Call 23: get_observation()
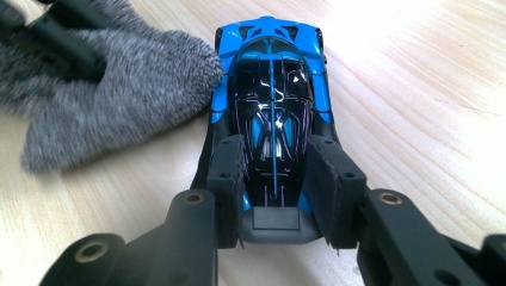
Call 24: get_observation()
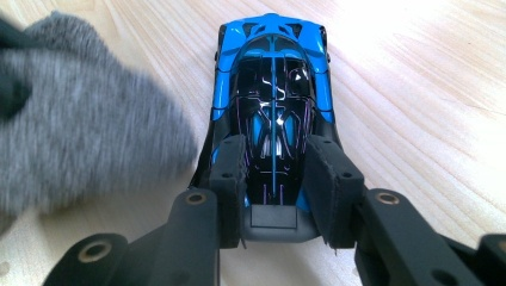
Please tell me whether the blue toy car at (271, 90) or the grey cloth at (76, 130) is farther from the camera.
The blue toy car
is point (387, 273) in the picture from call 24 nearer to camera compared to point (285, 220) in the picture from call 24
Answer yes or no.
Yes
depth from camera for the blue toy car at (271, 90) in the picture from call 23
124 millimetres
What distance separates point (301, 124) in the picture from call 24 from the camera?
117 millimetres
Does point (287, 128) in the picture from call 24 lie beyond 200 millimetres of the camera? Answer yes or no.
No
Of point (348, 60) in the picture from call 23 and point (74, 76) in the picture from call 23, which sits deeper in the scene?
Point (348, 60) in the picture from call 23
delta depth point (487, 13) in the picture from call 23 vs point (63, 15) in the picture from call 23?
57 millimetres
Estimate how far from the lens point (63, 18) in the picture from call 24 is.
137 millimetres
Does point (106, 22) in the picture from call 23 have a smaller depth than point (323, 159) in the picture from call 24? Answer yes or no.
No
